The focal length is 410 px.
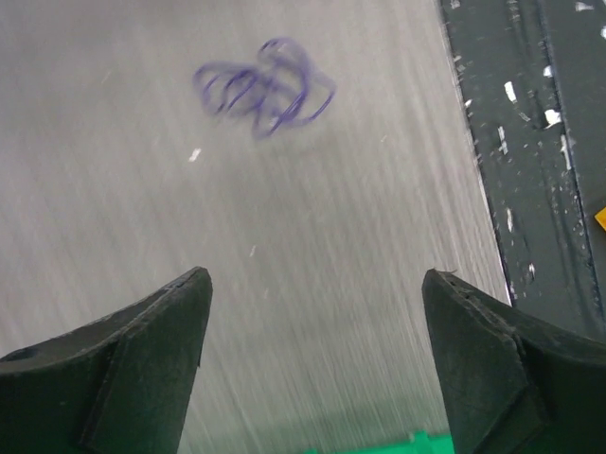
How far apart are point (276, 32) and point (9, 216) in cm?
24.3

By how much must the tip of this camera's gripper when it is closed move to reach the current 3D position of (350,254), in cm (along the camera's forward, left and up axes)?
(15.2, -2.8, -0.2)

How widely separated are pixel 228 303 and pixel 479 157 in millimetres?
213

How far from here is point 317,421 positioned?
1.072 ft

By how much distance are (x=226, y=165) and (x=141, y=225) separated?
8.0 centimetres

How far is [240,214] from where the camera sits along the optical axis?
30.5 cm

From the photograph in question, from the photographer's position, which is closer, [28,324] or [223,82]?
[223,82]

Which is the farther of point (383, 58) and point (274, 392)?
point (274, 392)

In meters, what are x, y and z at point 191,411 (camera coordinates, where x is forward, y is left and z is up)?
(0.337, 0.090, -0.150)

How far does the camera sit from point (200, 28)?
28.5cm

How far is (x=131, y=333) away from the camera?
89 mm

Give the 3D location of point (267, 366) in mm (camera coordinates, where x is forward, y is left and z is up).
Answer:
(323, 27, -110)

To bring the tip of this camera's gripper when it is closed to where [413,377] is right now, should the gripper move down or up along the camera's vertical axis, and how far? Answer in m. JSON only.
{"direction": "down", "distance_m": 0.099}

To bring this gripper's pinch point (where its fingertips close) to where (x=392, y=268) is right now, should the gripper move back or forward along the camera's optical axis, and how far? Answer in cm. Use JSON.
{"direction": "forward", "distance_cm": 15.0}

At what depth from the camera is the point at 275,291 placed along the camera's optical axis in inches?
12.28

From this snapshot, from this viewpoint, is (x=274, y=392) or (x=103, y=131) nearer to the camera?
(x=103, y=131)

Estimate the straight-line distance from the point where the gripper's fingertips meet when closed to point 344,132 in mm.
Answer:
163

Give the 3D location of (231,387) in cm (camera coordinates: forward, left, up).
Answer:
(33.0, 5.6, -12.8)

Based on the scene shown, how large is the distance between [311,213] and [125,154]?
5.60 inches

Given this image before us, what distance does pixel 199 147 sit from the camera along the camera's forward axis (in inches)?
11.79

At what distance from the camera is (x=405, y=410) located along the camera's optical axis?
317 mm

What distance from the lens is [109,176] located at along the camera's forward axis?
0.310 meters

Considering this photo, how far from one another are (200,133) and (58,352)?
0.238 metres

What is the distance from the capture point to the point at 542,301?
0.290 m

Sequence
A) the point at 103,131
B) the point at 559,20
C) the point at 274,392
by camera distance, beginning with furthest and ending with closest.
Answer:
the point at 274,392, the point at 103,131, the point at 559,20

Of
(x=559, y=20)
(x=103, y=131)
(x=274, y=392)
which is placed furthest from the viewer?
(x=274, y=392)

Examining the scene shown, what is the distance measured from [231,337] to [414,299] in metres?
0.144
